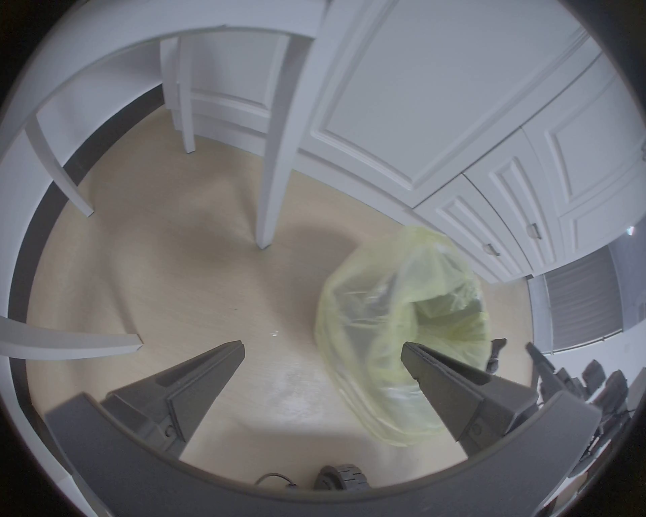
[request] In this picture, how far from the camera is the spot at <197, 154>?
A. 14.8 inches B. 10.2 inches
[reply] A. 14.8 inches
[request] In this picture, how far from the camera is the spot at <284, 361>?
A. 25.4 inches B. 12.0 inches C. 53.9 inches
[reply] B. 12.0 inches
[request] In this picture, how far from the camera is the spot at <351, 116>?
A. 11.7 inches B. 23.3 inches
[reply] A. 11.7 inches
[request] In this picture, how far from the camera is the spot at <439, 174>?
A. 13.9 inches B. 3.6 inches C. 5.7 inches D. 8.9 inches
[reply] A. 13.9 inches
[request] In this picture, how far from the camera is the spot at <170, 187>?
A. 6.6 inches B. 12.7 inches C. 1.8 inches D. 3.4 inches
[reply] B. 12.7 inches
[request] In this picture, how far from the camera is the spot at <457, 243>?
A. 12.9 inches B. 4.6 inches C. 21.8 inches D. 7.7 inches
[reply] C. 21.8 inches
